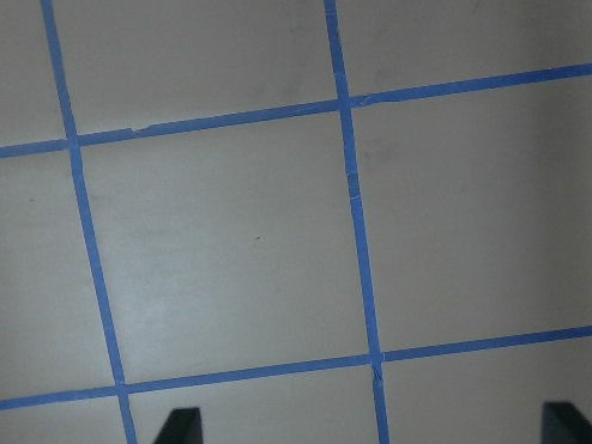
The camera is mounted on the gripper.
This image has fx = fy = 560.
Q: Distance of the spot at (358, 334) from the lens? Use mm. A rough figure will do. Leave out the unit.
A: 522
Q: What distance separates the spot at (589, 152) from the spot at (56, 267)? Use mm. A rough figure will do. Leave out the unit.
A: 494
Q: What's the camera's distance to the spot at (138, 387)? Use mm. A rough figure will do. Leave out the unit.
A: 545
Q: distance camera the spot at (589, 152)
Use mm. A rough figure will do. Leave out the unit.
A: 480
